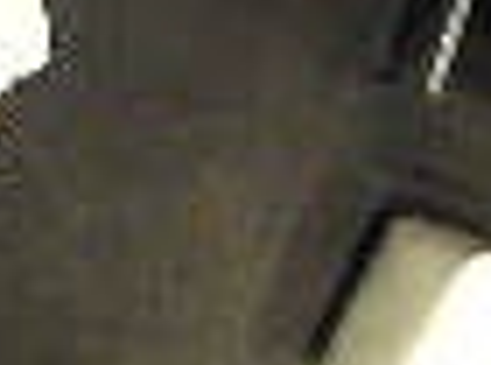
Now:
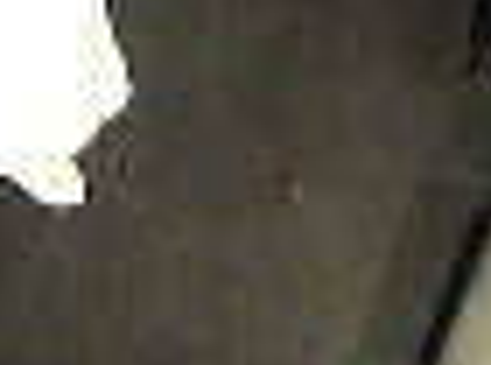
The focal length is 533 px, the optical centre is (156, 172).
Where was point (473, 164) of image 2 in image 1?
[376, 164]
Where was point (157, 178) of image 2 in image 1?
[67, 141]
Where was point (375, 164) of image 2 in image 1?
[283, 153]
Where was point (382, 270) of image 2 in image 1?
[279, 255]
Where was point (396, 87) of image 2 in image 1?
[312, 81]
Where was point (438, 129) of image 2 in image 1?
[348, 127]
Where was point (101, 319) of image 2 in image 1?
[1, 277]
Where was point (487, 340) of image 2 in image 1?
[374, 332]
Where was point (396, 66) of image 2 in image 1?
[314, 61]
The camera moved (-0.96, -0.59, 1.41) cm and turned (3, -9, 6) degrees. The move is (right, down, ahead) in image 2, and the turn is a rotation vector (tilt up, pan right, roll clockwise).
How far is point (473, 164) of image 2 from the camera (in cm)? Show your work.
Same point in image 1: (376, 164)
Lens distortion: too large to triangulate
Estimated depth: about 111.6 cm
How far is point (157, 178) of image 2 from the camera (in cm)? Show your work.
Same point in image 1: (67, 141)
Lens distortion: small
With the camera's turn undone = (67, 141) rotated by (-3, 9, -6) degrees = (150, 174)
Parallax in x = 150 - 157 = -7 px, too small to triangulate
Estimated depth: about 96.5 cm
